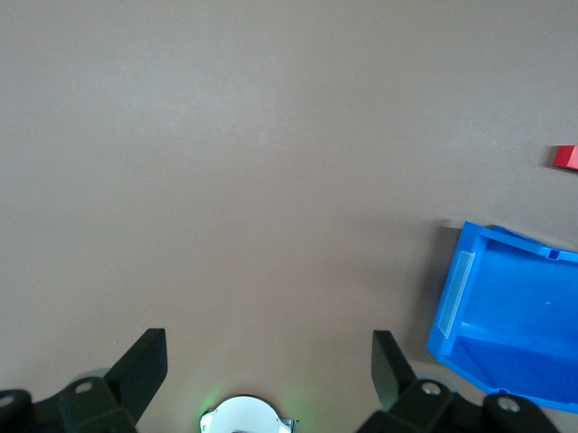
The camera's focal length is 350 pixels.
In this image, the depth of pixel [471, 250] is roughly 56.3 cm.
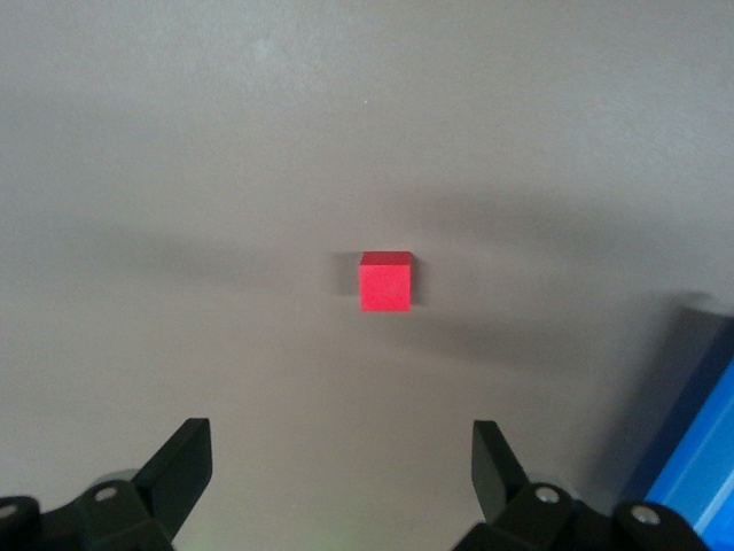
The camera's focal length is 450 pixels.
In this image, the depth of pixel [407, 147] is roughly 30.9 cm.
